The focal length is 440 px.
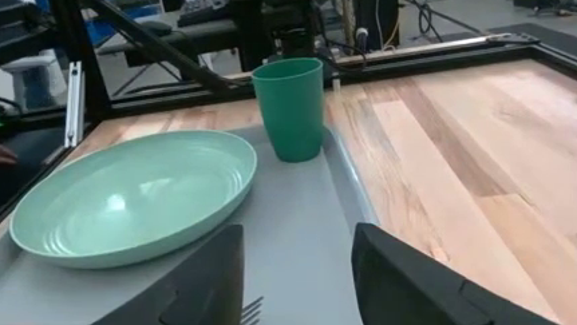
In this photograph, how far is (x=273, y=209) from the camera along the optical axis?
418 mm

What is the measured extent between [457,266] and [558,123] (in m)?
0.281

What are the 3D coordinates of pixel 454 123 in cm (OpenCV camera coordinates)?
(20.0, -4.7, 54.2)

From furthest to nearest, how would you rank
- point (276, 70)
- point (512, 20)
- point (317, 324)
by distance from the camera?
point (512, 20), point (276, 70), point (317, 324)

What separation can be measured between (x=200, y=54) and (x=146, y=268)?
854 millimetres

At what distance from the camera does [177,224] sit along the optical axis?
0.407 m

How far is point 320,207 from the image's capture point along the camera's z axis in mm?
410

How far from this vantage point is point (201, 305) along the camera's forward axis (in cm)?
6.4

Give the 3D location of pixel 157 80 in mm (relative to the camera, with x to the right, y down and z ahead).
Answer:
(-278, -172, 903)

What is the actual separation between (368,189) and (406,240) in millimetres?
88

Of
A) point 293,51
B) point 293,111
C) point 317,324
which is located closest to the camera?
point 317,324

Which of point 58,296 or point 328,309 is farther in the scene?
point 58,296

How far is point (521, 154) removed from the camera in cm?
45.3

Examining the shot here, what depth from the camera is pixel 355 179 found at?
410mm

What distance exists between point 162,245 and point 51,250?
0.113 m

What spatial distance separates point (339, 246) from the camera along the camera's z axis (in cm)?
35.3

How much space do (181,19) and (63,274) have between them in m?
0.963

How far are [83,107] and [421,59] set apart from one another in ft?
1.937

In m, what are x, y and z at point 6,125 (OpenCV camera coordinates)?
(-0.508, -0.068, 0.744)

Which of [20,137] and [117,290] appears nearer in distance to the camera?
[117,290]

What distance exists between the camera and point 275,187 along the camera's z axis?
17.84 inches

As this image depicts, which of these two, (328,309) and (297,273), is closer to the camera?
(328,309)

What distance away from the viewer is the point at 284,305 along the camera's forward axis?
0.303 m
